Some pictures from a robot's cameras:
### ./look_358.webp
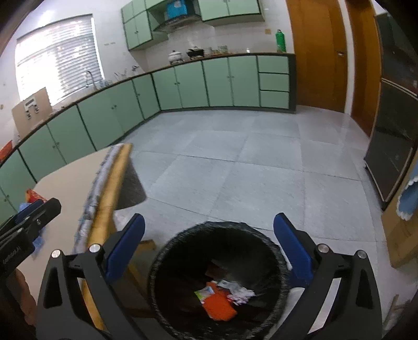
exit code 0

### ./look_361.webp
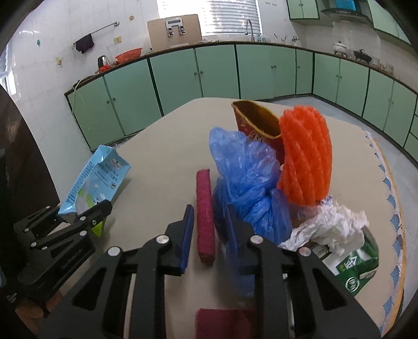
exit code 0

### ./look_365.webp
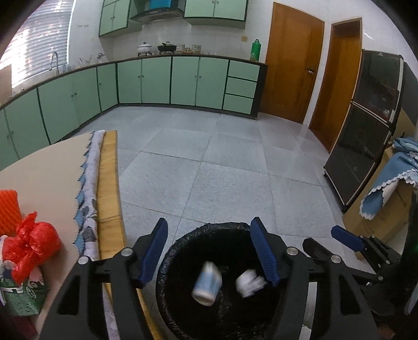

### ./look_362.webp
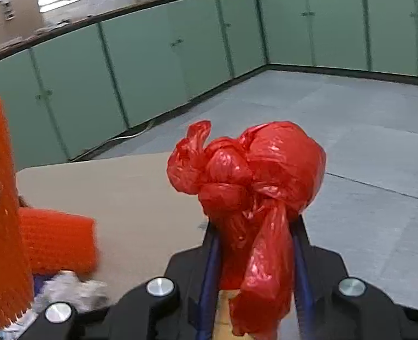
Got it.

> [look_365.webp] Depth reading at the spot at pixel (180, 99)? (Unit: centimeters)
193.2
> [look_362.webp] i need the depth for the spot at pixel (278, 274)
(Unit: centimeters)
9.5
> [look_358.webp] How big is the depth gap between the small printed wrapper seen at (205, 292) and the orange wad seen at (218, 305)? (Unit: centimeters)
6.4
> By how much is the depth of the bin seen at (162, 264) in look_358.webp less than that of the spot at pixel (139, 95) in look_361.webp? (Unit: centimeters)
90.9
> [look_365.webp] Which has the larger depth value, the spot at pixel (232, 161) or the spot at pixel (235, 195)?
spot at pixel (232, 161)
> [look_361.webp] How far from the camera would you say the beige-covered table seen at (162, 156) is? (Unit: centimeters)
27.3
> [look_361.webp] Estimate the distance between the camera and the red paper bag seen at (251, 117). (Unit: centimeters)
18.6
